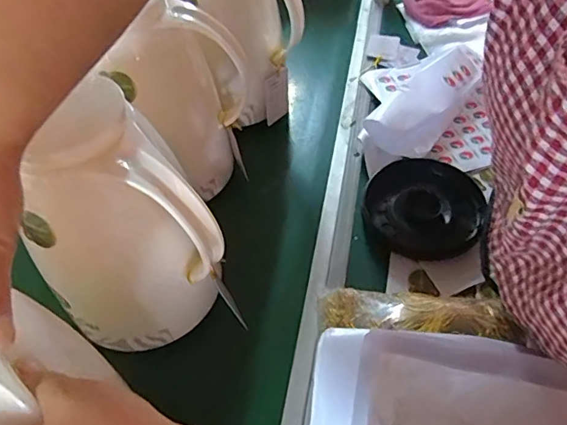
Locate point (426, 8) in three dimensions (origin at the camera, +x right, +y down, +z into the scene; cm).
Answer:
(24.8, -35.4, 83.9)

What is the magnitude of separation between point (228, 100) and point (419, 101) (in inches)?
9.99

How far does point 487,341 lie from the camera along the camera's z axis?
38.3 centimetres

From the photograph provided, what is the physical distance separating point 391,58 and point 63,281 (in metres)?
0.612

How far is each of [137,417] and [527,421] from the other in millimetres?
248

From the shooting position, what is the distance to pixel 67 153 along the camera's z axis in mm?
329

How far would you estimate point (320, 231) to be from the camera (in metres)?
0.584

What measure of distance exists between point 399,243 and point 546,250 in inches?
10.02

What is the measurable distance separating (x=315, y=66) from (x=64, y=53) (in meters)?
0.764

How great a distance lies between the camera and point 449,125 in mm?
678

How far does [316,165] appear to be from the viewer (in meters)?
0.670

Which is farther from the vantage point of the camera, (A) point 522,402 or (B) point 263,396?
(B) point 263,396

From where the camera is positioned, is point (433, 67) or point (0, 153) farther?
point (433, 67)

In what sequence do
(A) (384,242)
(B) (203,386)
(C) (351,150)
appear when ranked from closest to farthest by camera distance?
(B) (203,386) < (A) (384,242) < (C) (351,150)

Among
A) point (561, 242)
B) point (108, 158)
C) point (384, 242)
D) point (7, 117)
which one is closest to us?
point (7, 117)

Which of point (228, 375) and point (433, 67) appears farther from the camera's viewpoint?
point (433, 67)

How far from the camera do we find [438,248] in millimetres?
552

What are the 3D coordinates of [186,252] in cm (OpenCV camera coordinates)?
(-8.5, 3.5, 42.7)

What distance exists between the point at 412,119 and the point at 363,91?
0.143 m

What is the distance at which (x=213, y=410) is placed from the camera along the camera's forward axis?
1.534 feet

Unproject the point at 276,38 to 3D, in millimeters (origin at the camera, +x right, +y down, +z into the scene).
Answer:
(-9, -225, 627)

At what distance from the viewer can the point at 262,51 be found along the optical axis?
2.050 feet

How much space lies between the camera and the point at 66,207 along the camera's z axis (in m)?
0.355
